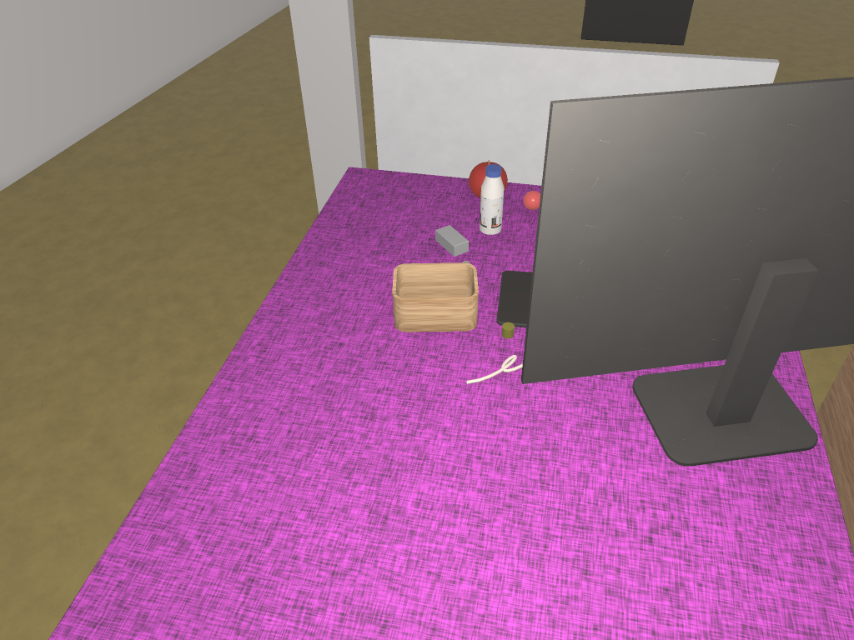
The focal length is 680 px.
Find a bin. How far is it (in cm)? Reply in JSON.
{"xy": [435, 286], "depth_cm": 120.1}
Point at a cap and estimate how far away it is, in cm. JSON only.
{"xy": [508, 330], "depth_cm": 111.6}
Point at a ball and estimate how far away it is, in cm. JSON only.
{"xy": [532, 200], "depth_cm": 139.8}
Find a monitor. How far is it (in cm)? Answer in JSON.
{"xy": [697, 254], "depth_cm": 78.8}
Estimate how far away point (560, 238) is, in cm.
74.4
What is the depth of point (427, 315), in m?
1.122
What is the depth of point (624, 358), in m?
0.887
